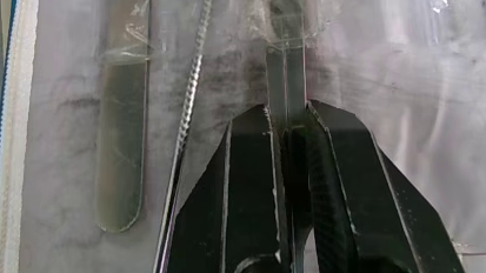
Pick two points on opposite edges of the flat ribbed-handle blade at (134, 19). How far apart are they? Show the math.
True span ≈ 1.1 cm
Opposite edges: (109, 18), (149, 20)
Span in the image = √((149 - 109)² + (20 - 18)²) = 40 px
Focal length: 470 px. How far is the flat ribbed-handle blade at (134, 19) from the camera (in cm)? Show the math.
Distance = focal length · true span / span in the image = 470 · 1.1 / 40 = 12.9 cm
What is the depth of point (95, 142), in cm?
12.1
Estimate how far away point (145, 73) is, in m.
0.122
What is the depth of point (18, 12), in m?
0.129
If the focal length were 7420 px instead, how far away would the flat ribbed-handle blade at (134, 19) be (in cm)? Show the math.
Distance = focal length · true span / span in the image = 7420 · 1.1 / 40 = 204.1 cm
